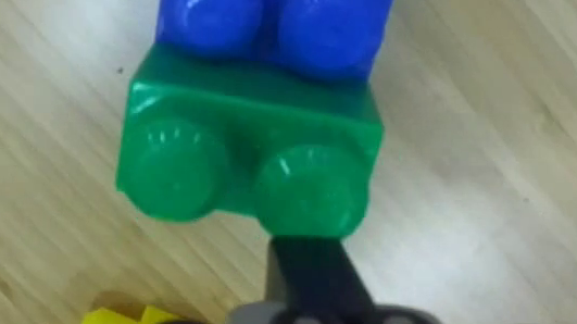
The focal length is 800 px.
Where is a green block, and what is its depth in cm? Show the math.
Pixel: (247, 140)
Opposite edges: (124, 125), (370, 171)
Apparent span = √((370 - 124)² + (171 - 125)²) = 250 px
Physical span ≈ 6.0 cm
Depth = focal length × physical span / apparent span = 800 × 6.0 / 250 = 19.2 cm
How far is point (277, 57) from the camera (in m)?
0.215
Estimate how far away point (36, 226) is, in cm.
30.2
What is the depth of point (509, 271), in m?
0.283
